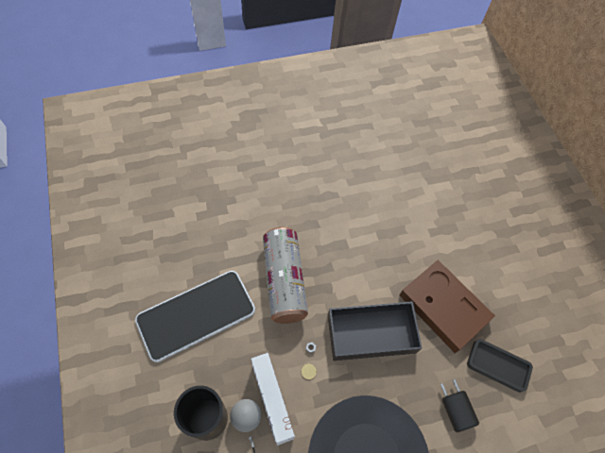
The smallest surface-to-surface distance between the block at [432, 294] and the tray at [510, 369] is 0.7 cm.
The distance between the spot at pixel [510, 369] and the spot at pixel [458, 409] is 10.8 cm.
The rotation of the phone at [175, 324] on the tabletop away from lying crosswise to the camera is 28°.
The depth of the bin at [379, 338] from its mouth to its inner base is 2.9 cm.
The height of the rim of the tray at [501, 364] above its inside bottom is 0.8 cm.
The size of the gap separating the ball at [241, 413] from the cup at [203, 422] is 0.4 cm.
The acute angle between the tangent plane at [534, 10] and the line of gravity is 0°.
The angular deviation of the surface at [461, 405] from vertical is 89°.
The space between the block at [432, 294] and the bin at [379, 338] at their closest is 0.5 cm.
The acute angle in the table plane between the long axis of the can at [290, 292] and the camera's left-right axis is 83°.
